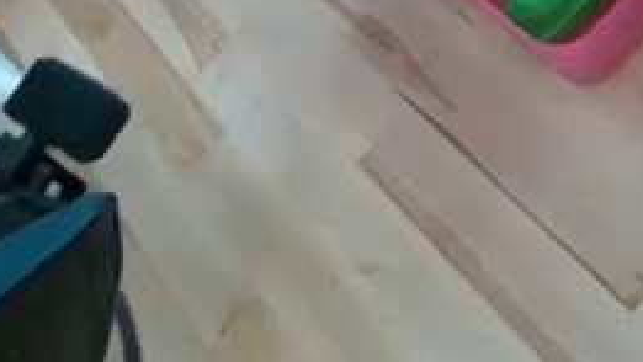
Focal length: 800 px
nearer of the spot at pixel 134,144 and the spot at pixel 294,274	The spot at pixel 294,274
the spot at pixel 166,296 depth from viewpoint	0.481 m
depth reading for the spot at pixel 427,99	0.435 m
viewer distance to the spot at pixel 161,104	0.525 m
depth to the spot at pixel 102,358	0.102 m
viewer distance to the spot at pixel 363,45	0.463 m
